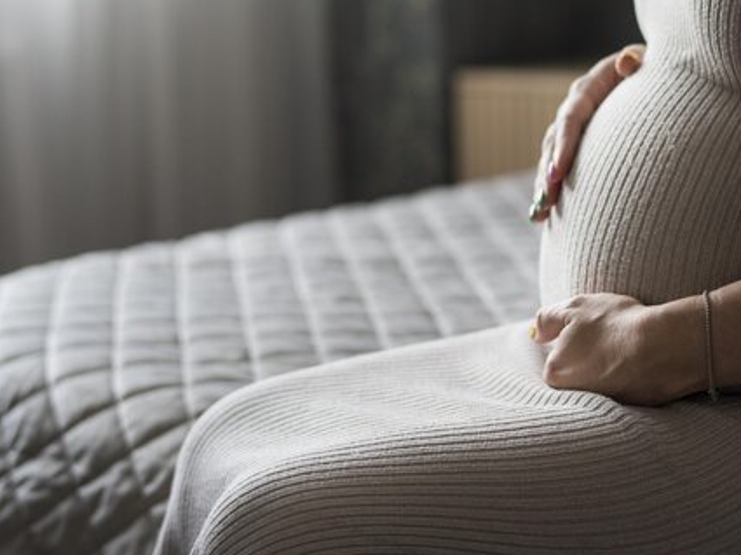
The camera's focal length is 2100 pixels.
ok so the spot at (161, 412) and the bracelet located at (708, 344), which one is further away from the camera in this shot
the spot at (161, 412)
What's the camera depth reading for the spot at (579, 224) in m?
1.31m
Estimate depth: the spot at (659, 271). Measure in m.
1.25m
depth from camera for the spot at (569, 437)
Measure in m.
1.16m
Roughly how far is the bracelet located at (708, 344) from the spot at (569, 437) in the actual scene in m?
0.10m
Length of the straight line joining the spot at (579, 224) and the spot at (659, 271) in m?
0.08m
